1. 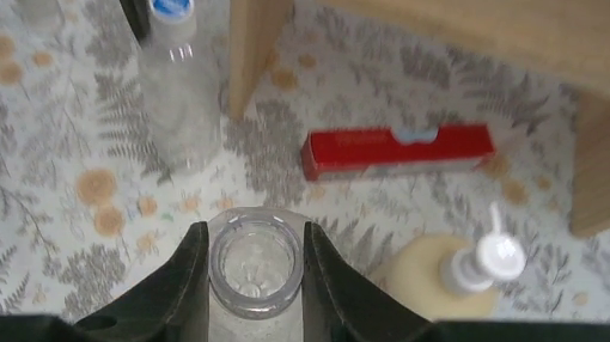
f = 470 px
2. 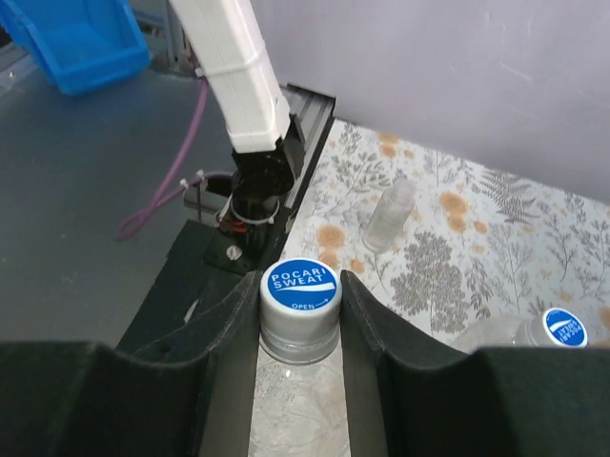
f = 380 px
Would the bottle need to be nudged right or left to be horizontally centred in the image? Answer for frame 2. left
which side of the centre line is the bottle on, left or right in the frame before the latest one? left
